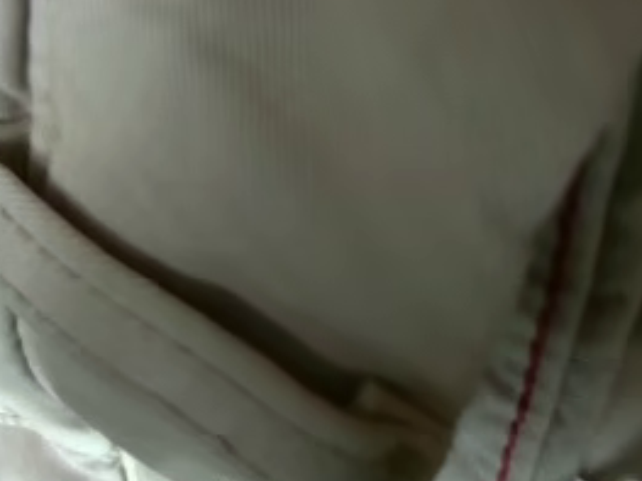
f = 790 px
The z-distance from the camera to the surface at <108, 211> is 60 mm.
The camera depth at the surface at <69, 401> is 68 mm.
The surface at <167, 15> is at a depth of 54 mm.
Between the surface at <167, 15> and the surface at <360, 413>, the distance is 33 mm.
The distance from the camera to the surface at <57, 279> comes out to 62 mm.
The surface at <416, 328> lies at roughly 62 mm from the camera.
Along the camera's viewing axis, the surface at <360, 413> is 63 mm out.
